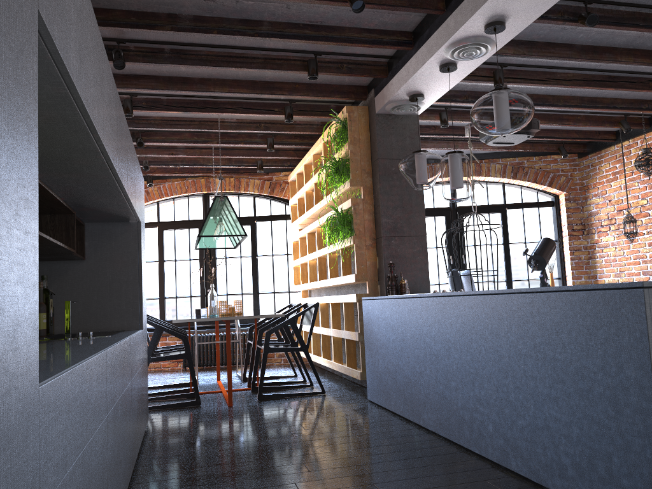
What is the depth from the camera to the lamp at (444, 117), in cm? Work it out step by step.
Opposite edges: (444, 109), (446, 128)
Physical size across the view: about 19.2 cm
Size in pixels = sqrt((446 - 444)^2 + (128 - 109)^2) = 19 px
Focal length: about 560 px
Distance = focal length * physical size / size in pixels = 560 * 19.2 / 19 = 565.9 cm
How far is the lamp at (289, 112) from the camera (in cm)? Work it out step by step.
Opposite edges: (289, 101), (289, 123)
Physical size across the view: about 20.4 cm
Size in pixels = 123 - 101 = 22 px
Distance = focal length * physical size / size in pixels = 560 * 20.4 / 22 = 519.3 cm
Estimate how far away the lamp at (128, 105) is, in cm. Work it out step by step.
Opposite edges: (127, 97), (128, 118)
Physical size across the view: about 18.8 cm
Size in pixels = sqrt((128 - 127)^2 + (118 - 97)^2) = 21 px
Distance = focal length * physical size / size in pixels = 560 * 18.8 / 21 = 501.3 cm
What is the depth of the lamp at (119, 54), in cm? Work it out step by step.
Opposite edges: (117, 43), (122, 69)
Physical size across the view: about 19.1 cm
Size in pixels = sqrt((122 - 117)^2 + (69 - 43)^2) = 26 px
Distance = focal length * physical size / size in pixels = 560 * 19.1 / 26 = 411.4 cm
